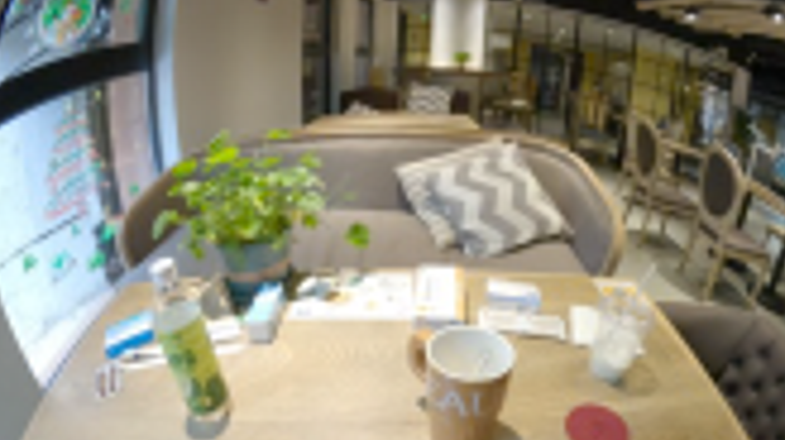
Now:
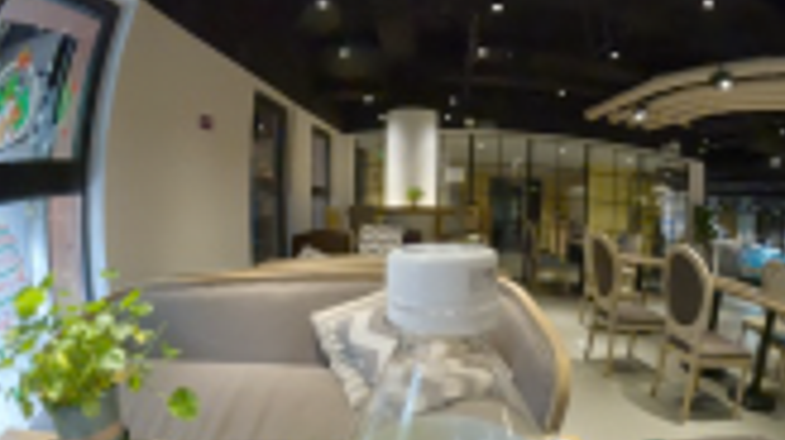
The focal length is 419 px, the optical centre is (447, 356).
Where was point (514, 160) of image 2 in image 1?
[558, 31]
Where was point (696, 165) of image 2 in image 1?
[742, 72]
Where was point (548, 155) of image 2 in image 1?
[595, 34]
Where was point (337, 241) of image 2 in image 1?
[386, 98]
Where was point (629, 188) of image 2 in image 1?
[673, 76]
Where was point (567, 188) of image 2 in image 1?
[610, 64]
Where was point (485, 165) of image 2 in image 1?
[532, 34]
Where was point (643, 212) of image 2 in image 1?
[685, 101]
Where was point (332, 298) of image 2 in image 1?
[415, 154]
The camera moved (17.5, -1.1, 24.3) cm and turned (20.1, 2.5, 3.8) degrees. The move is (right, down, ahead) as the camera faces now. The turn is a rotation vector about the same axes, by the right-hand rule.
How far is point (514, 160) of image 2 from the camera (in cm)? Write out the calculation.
Same point in image 1: (558, 31)
Lens distortion: too large to triangulate
Depth by eye ≈ 569.6 cm
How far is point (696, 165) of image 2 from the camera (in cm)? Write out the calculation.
Same point in image 1: (742, 72)
Lens distortion: too large to triangulate
Depth by eye ≈ 523.3 cm
